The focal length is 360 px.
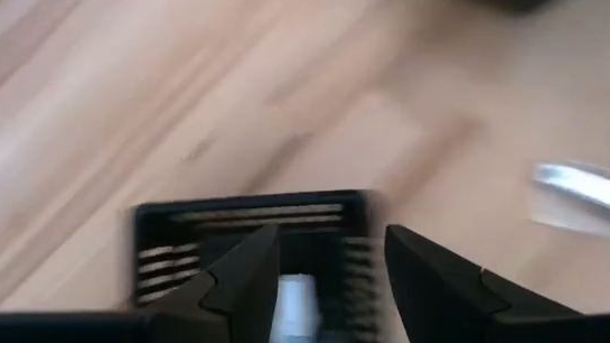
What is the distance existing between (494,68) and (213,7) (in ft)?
0.57

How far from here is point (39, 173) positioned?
225mm

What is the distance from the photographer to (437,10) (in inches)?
8.48

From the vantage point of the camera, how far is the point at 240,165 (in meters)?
0.21

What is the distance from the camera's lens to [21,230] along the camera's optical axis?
0.22 metres

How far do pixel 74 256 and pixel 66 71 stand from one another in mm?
119

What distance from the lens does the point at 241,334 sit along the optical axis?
66 millimetres

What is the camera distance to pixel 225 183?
213mm

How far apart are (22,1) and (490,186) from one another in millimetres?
321

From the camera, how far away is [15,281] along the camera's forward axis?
217 mm

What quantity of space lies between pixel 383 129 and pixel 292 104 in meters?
0.06

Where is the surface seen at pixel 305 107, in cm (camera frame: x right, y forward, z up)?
(0.0, 21.5, 3.8)

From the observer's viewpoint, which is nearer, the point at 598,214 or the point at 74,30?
the point at 598,214

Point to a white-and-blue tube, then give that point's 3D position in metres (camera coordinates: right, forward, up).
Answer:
(298,300), at (-0.003, 0.174, -0.063)

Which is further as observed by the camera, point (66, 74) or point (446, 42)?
point (66, 74)

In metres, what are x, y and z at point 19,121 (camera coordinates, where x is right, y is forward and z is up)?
(-0.185, 0.232, 0.032)

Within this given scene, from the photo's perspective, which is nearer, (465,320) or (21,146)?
(465,320)

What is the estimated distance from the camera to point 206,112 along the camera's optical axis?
8.67 inches
